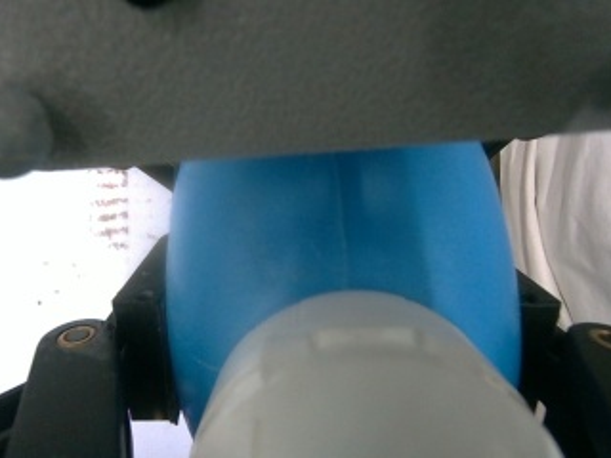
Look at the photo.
Operator: delta depth the point at (592, 166) vs the point at (314, 374), in mm?
Robot: 278
Operator: How far do you reckon the point at (289, 394) is from the point at (161, 325), in mm?
Robot: 35
Operator: How do the point at (571, 357) and the point at (289, 394) compare, which is closer to the camera?
Robot: point at (289, 394)
Operator: What depth would a depth sensor at the camera report for the point at (161, 325), in mm?
Robot: 74
Operator: Give me the depth of the point at (102, 352). Use mm.
Robot: 66
Operator: Say the depth of the point at (121, 384). Use mm.
Robot: 61
Operator: In three-dimensional space, how far apart are the point at (571, 357) and the point at (102, 352), in mm?
Robot: 77
